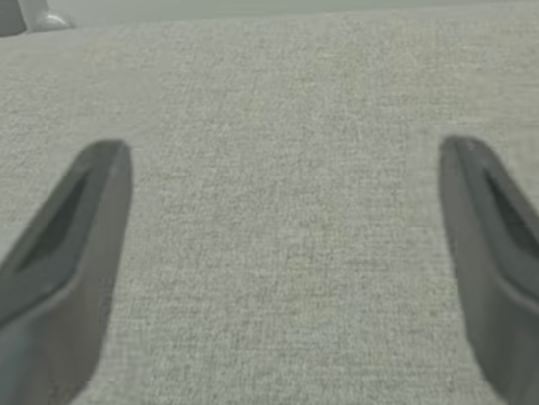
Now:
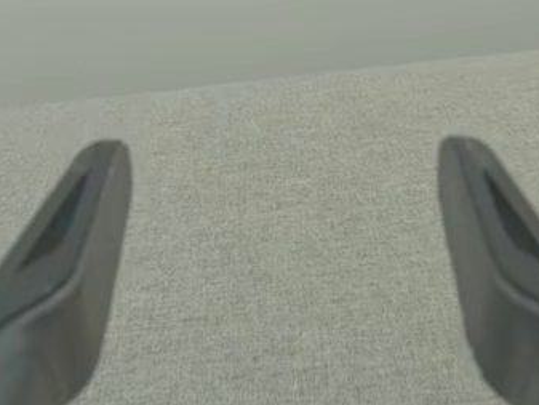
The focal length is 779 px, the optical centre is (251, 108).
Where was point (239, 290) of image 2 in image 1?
[412, 236]
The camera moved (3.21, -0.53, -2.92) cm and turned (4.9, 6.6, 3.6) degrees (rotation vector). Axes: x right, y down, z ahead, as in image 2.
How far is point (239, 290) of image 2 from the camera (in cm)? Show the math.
In image 1: (412, 236)
Lens distortion: small
Without the rotation = (412, 236) rotated by (-4.9, -6.6, -3.6) degrees = (332, 295)
Disparity in x = 332 − 239 = 93 px
Pixels from centre = 332 − 251 = 81 px
Depth = (focal length × move right − pixels from centre × move ahead) / disparity = (779 × 3.21 − 81 × (-2.92)) / 93 = (2500.59 − (-236.52)) / 93 = 2737.11 / 93 = 29.4 cm
